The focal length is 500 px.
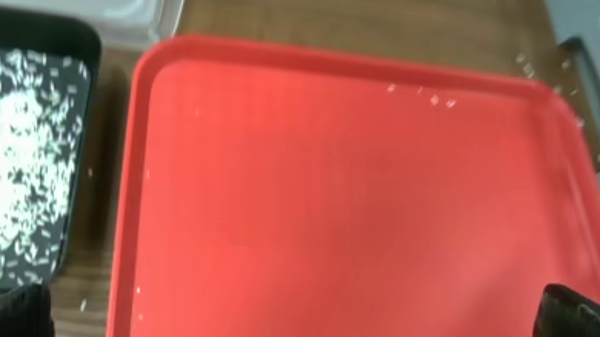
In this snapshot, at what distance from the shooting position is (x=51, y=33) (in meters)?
0.34

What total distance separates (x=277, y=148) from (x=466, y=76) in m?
0.20

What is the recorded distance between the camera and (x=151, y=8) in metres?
0.39

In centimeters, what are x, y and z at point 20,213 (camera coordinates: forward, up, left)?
(31.7, -2.8, 17.7)

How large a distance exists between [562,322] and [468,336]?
1.027 feet

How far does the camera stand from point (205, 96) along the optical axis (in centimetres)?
38.3

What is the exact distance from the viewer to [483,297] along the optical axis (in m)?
0.39

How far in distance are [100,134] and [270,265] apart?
15.0 centimetres

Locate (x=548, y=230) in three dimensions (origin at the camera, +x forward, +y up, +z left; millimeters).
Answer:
(433, -52, -213)

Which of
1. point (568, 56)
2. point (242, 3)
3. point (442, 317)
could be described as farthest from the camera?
point (568, 56)

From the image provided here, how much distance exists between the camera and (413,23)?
1.576 feet

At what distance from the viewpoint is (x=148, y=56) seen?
14.38 inches

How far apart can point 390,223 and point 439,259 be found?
4.7 centimetres

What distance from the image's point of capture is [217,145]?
14.64 inches

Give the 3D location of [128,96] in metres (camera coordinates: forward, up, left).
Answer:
(0.367, 0.054, 0.127)

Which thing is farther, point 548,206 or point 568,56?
point 568,56

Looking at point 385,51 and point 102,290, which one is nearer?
point 102,290

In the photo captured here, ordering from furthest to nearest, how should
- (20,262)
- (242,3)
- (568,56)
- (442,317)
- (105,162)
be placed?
(568,56) > (242,3) > (442,317) > (105,162) > (20,262)

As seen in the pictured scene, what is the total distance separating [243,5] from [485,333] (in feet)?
1.08

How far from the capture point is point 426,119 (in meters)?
0.44

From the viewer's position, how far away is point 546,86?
1.576 feet

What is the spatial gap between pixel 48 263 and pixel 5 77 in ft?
0.45

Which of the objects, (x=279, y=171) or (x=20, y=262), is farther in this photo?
(x=279, y=171)
